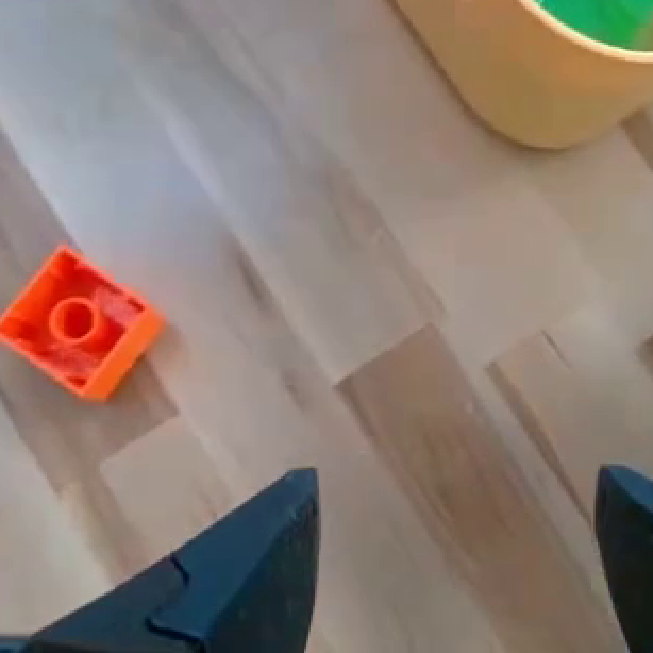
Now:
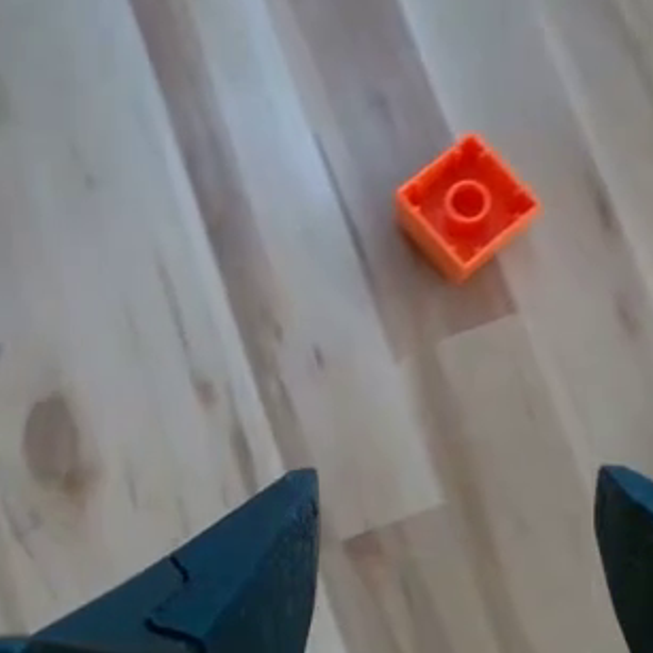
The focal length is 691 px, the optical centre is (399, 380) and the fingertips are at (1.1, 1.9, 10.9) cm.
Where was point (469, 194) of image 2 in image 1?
[76, 312]
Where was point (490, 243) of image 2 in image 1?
[103, 363]
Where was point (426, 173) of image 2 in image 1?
[21, 302]
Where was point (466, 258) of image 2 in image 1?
[84, 379]
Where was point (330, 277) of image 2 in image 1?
out of view
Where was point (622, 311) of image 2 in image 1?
[289, 384]
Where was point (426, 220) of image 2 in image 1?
[30, 351]
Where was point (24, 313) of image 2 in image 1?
out of view
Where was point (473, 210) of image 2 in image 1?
[84, 327]
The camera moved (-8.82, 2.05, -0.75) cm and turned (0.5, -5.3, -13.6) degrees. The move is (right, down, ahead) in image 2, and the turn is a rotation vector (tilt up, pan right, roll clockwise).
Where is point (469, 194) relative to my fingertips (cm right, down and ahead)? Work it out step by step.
Match in image 1: (76, 312)
Lens distortion: small
Corrected for the turn = (76, 312) rotated by (-0.5, 5.3, 13.6) degrees = (174, 256)
Parallax in x = 174 - 469 = -295 px
Pixels from centre = 174 - 399 = -225 px
Depth = (focal length * move right - pixels from centre * move ahead) / parallax = (691 * (-8.82) - (-225) * (-0.75)) / (-295) = (-6094.62 - 168.75) / (-295) = -6263.37 / (-295) = 21.2 cm
Right of the camera = (x - centre x) * depth / focal length = (469 - 399) * 21.2 / 691 = 2.1 cm
Down from the camera = (y - centre y) * depth / focal length = (194 - 380) * 21.2 / 691 = -5.7 cm
Offset = (right, down, depth) - fingertips = (2.1, -5.7, 21.2) - (1.1, 1.9, 10.9) = (1.0, -7.6, 10.3) cm
Would closing now pinch that exact spot? no
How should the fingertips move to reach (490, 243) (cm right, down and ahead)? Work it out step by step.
Match in image 1: (103, 363)
Lens distortion: small
Corrected for the turn = (103, 363) rotated by (-0.5, 5.3, 13.6) degrees = (187, 310)
Parallax in x = 187 - 490 = -303 px
Pixels from centre = 187 - 399 = -212 px
Depth = (focal length * move right - pixels from centre * move ahead) / parallax = (691 * (-8.82) - (-212) * (-0.75)) / (-303) = (-6094.62 - 159) / (-303) = -6253.62 / (-303) = 20.6 cm
Right of the camera = (x - centre x) * depth / focal length = (490 - 399) * 20.6 / 691 = 2.7 cm
Down from the camera = (y - centre y) * depth / focal length = (243 - 380) * 20.6 / 691 = -4.1 cm
Offset = (right, down, depth) - fingertips = (2.7, -4.1, 20.6) - (1.1, 1.9, 10.9) = (1.6, -6.0, 9.7) cm
Would closing now pinch that exact spot? no
